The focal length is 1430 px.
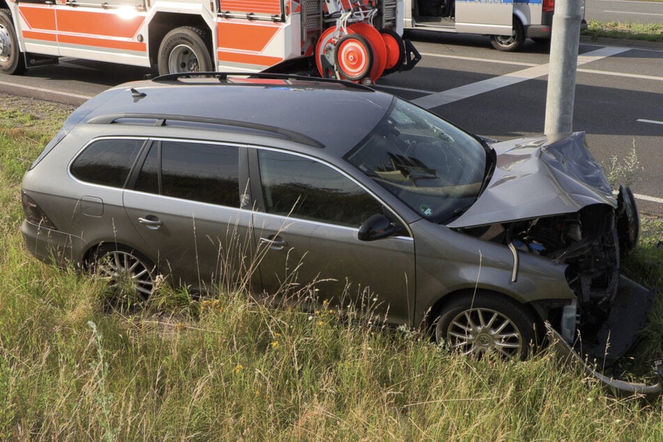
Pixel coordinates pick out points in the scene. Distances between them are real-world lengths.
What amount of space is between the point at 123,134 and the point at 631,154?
26.7ft

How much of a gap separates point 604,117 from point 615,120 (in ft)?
0.89

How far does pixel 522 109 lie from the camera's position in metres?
20.2

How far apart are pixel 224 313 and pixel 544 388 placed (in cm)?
214

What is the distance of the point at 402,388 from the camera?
24.0 feet

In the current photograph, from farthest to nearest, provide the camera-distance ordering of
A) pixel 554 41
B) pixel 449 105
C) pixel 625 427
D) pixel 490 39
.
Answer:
pixel 490 39
pixel 449 105
pixel 554 41
pixel 625 427

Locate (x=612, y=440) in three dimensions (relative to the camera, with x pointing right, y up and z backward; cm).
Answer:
(129, -101, -659)

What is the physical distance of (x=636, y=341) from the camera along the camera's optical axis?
28.1 feet

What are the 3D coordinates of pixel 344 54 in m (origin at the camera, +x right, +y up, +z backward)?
(0.18, 2.24, -19.25)

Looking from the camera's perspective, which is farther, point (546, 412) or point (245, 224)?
point (245, 224)

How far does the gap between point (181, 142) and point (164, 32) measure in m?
13.1

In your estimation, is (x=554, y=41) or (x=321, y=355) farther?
(x=554, y=41)

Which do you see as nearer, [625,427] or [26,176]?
[625,427]

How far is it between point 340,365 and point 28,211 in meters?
3.44

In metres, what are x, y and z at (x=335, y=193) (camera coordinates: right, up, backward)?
(0.02, 0.16, -8.44)

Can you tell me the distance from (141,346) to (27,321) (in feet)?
2.73

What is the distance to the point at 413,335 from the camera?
26.1 ft

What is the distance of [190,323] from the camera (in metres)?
8.88

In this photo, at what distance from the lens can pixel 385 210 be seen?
8172 millimetres

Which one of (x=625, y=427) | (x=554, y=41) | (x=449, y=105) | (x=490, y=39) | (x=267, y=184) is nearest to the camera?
(x=625, y=427)

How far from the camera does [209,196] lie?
29.6ft

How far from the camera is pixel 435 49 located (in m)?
30.2

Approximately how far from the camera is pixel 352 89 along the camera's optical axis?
1059 cm
